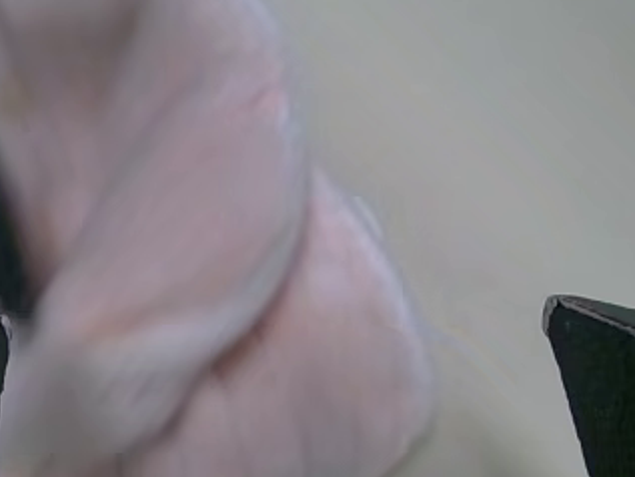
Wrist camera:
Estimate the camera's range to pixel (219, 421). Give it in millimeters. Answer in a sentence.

Relative to the camera, pixel (219, 421) sits at a depth of 158mm.

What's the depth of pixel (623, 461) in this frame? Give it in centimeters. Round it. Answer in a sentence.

In camera coordinates, pixel (623, 461) has a depth of 9cm.

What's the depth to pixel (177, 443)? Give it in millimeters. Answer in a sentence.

From the viewpoint of this photo, pixel (177, 443) is 152mm away.

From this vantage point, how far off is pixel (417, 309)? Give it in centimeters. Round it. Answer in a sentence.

The z-distance from the camera to pixel (417, 309) is 20cm.

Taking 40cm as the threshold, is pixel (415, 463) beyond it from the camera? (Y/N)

N

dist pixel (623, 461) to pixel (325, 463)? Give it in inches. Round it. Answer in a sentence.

Between pixel (623, 461) and pixel (325, 463), the distance is 3in.

